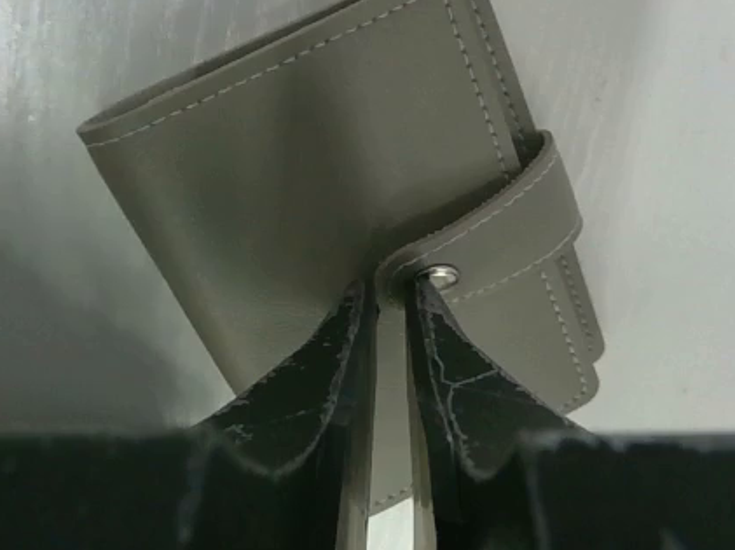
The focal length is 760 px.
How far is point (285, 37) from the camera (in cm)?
14.4
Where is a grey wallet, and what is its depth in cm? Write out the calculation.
Pixel: (336, 158)
Endpoints: (195, 329), (563, 164)
Apparent size = √((563 − 195)² + (329 − 164)²) = 403 px
Actual size ≈ 8.3 cm
Depth = focal length × actual size / apparent size = 760 × 8.3 / 403 = 15.7 cm
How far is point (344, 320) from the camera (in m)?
0.12
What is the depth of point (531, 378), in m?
0.18
